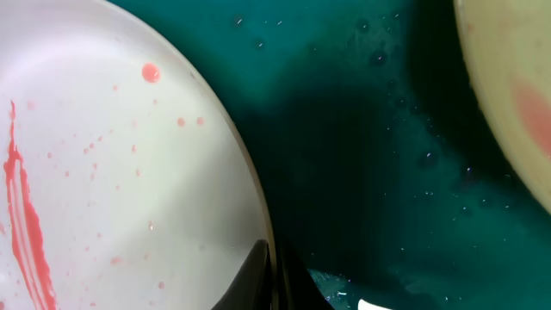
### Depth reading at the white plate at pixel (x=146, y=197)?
I'd say 10.7 centimetres.

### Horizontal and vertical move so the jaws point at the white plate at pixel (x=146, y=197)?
4.8 centimetres left and 1.2 centimetres up.

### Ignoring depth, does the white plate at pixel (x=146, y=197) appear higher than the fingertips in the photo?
Yes.

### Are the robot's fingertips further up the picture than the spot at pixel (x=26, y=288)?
Yes.

